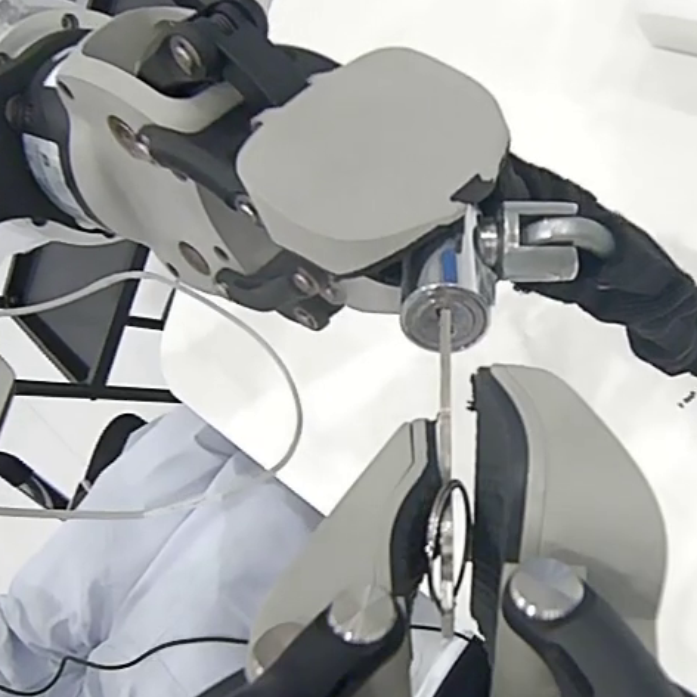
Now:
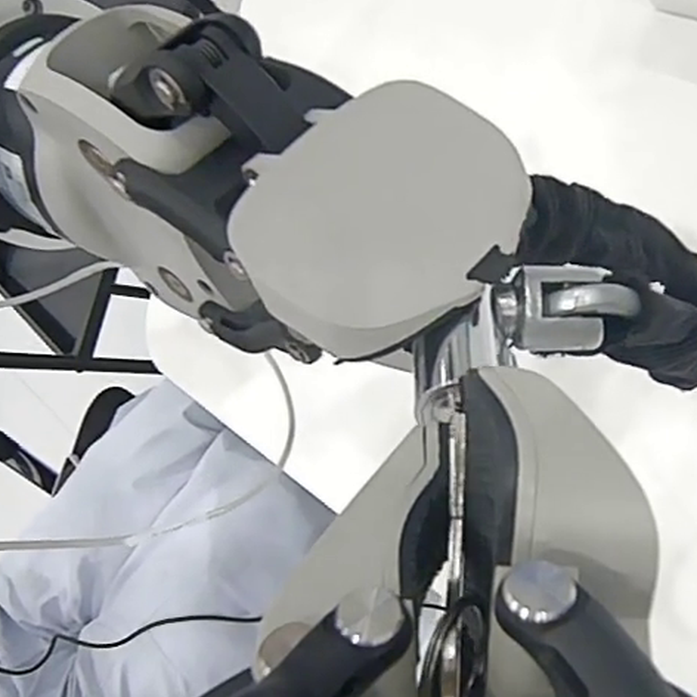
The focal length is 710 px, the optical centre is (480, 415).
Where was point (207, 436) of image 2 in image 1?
[218, 460]
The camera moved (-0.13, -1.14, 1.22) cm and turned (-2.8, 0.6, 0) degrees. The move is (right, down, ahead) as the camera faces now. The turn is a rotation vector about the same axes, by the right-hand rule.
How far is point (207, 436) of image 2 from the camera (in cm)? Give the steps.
Same point in image 1: (218, 460)
Lens distortion: small
Without the rotation = (218, 460) rotated by (2.8, -0.6, 0) degrees = (210, 425)
Shift in y = 425 - 436 = -11 px
Pixels from centre = 425 - 415 = 10 px
Depth = (focal length * move down - pixels from centre * move ahead) / shift = (710 * (-1.14) - 10 * 1.22) / (-11) = (-809.4 - 12.2) / (-11) = -821.6 / (-11) = 74.7 cm
